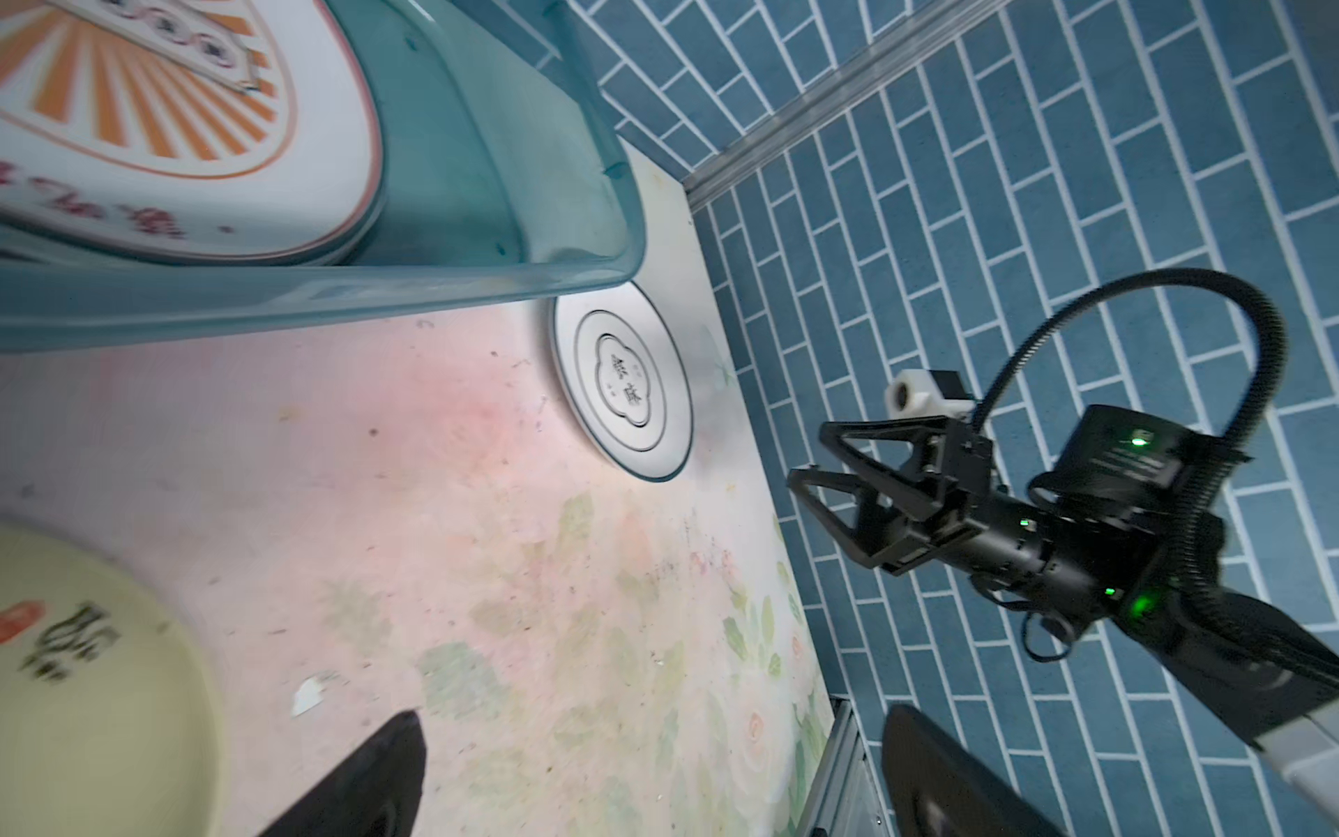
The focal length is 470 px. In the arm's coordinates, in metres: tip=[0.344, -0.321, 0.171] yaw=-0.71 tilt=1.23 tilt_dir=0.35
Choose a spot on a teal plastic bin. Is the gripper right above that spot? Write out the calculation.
Teal plastic bin: pixel (504, 213)
Going straight down, the gripper lands at: (311, 719)
Gap right in the image ≈ 0.026 m
Gap up in the image ≈ 0.295 m
Image right, in the arm's axes = (cos(yaw), sin(yaw)) = (cos(-0.71), sin(-0.71)) = (0.758, -0.652)
Image up, in the arm's axes = (-sin(yaw), cos(yaw)) = (0.652, 0.758)
Move = gap right * image right + gap up * image up = 0.026 * (0.758, -0.652) + 0.295 * (0.652, 0.758) = (0.212, 0.207) m
Goal = tip + move = (0.344, -0.321) + (0.212, 0.207) = (0.556, -0.114) m
Distance to move = sqrt(0.212^2 + 0.207^2) = 0.296 m
Lined up (within 0.02 m)? 0.296 >= 0.02, so no
